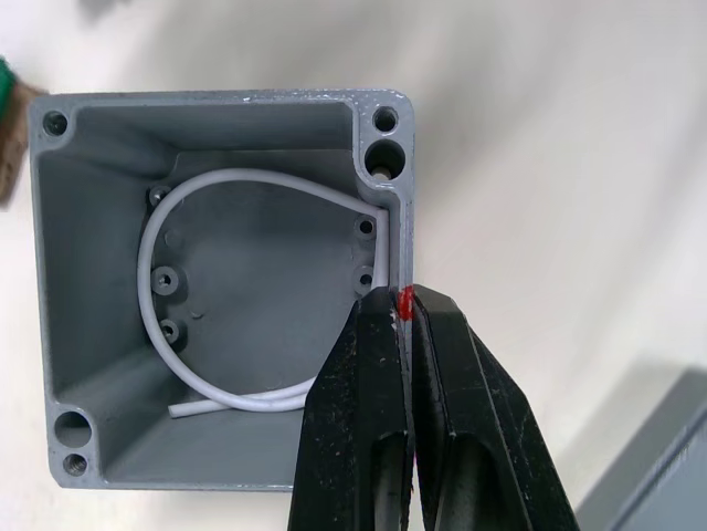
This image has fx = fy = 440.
What's the range from the camera to point <470, 198>?
(A) 5.1 inches
(B) 7.9 inches

(A)

Depth estimate for point <699, 408>, please.
(A) 4.8 inches
(B) 1.8 inches
(C) 2.9 inches
(D) 8.0 inches

(A)

Need depth of point <609, 353> from the camera.
(A) 3.4 inches
(B) 1.5 inches
(C) 2.3 inches
(D) 5.0 inches

(D)

what's the gap in depth from point <257, 96> to point <595, 417>
(A) 0.9 inches
(B) 1.5 inches

(B)

Please determine whether point <378, 175> is closer to the camera than point <510, 162>.
(A) Yes
(B) No

(A)

Work out how far point <510, 162> is from point <470, 198>.
(A) 2.4 inches
(B) 1.3 inches
(C) 0.7 inches

(C)

